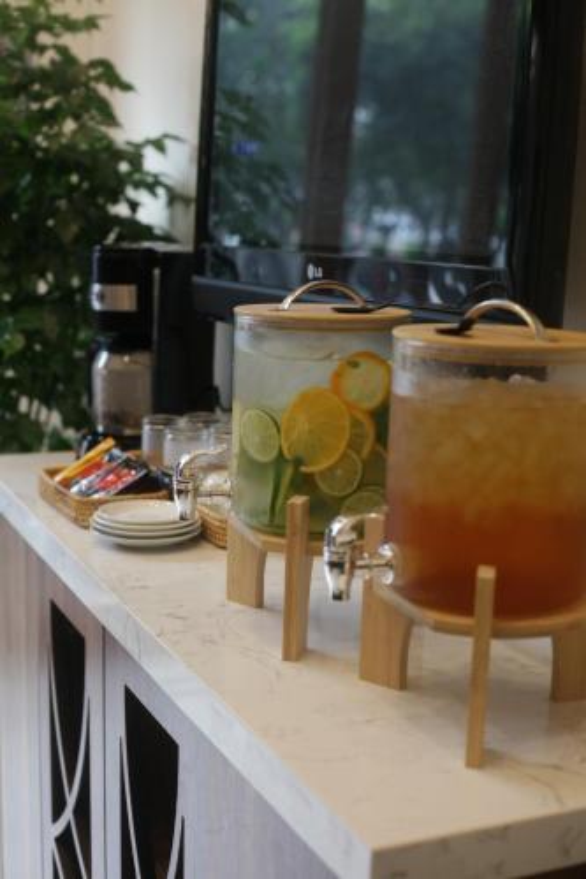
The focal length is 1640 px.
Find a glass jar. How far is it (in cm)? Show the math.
Pixel: (310, 410)
Endpoints: (282, 533), (328, 282)
Apparent size = sqrt((328 - 282)^2 + (533 - 282)^2) = 255 px
Real size ≈ 26.3 cm
Distance = focal length * real size / apparent size = 1640 * 26.3 / 255 = 169.1 cm
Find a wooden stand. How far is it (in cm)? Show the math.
Pixel: (294, 570)
Endpoints: (287, 501), (293, 660)
Apparent size = sqrt((293 - 287)^2 + (660 - 501)^2) = 159 px
Real size ≈ 15.9 cm
Distance = focal length * real size / apparent size = 1640 * 15.9 / 159 = 164.0 cm
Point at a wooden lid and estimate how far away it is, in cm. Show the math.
Pixel: (319, 317)
Endpoints: (234, 313), (407, 319)
Apparent size = sqrt((407 - 234)^2 + (319 - 313)^2) = 173 px
Real size ≈ 17.7 cm
Distance = focal length * real size / apparent size = 1640 * 17.7 / 173 = 167.8 cm
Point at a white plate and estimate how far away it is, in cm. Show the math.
Pixel: (145, 540)
Endpoints: (94, 533), (192, 538)
Apparent size = sqrt((192 - 94)^2 + (538 - 533)^2) = 98 px
Real size ≈ 11.9 cm
Distance = focal length * real size / apparent size = 1640 * 11.9 / 98 = 199.1 cm
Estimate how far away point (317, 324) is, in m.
1.682
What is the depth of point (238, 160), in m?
2.642
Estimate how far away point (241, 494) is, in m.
1.746
